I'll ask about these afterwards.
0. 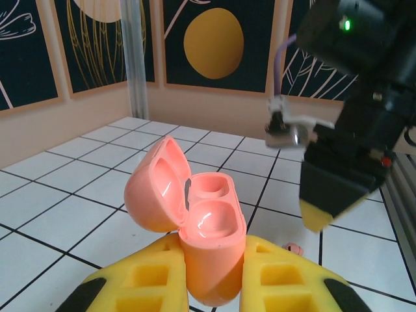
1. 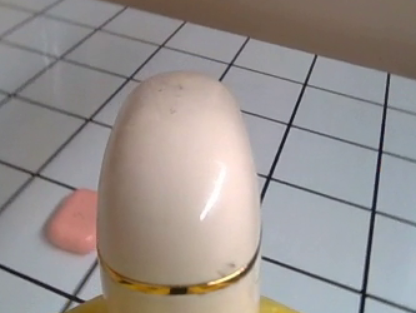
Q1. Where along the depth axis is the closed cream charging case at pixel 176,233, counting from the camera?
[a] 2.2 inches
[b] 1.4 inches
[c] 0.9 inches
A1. [a]

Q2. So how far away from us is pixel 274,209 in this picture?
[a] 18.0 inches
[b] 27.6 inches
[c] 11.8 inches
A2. [a]

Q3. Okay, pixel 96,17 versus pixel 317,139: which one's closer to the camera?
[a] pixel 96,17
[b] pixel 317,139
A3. [b]

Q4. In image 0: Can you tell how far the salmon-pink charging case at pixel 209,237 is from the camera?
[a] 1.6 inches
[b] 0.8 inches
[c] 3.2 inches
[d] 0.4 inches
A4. [c]

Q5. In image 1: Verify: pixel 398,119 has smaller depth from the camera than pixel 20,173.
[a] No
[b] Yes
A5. [a]

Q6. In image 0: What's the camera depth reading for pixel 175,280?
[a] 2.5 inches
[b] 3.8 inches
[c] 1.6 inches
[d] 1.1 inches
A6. [a]

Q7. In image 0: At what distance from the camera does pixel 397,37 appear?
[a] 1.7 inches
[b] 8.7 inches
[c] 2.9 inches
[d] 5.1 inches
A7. [b]

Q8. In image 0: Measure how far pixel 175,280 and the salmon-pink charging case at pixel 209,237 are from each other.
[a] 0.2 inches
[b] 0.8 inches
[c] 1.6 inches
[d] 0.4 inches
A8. [b]

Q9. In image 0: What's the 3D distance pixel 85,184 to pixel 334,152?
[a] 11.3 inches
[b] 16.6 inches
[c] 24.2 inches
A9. [b]

